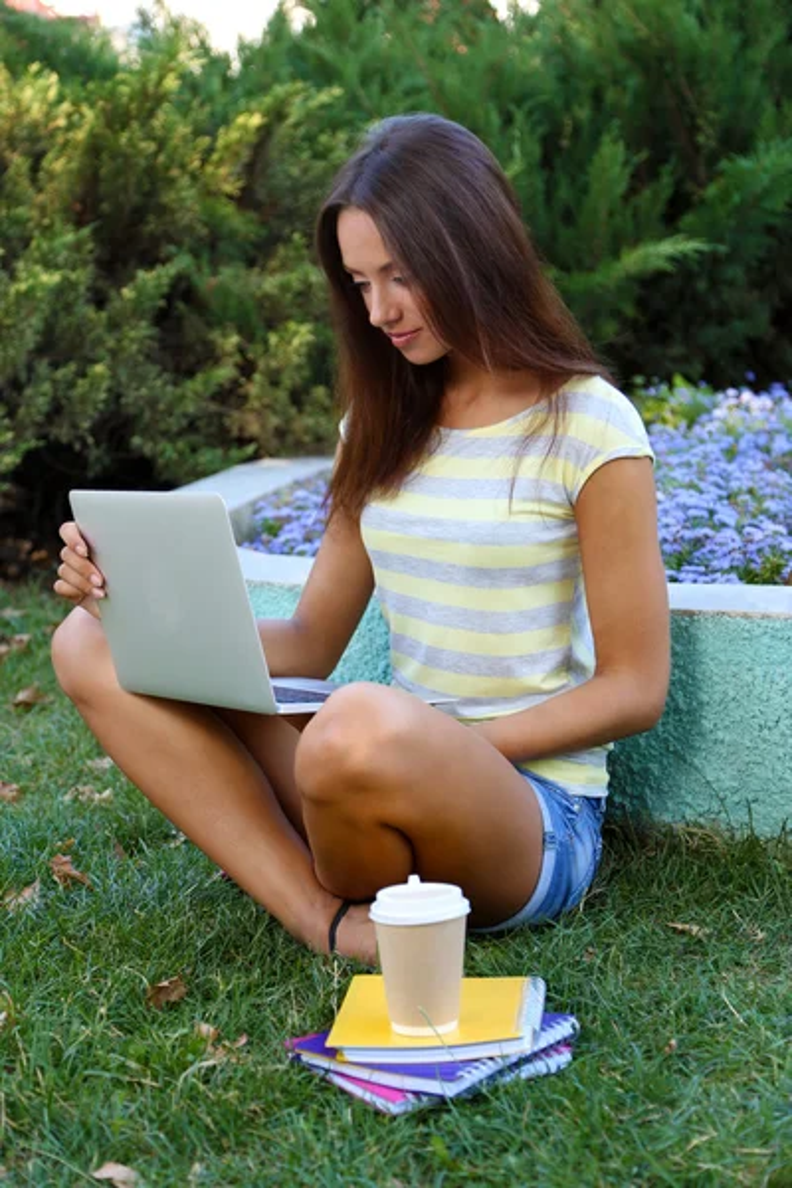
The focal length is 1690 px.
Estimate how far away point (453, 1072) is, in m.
2.07
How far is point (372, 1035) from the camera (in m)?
2.12
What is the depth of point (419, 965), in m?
2.05
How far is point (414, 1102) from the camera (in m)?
2.08
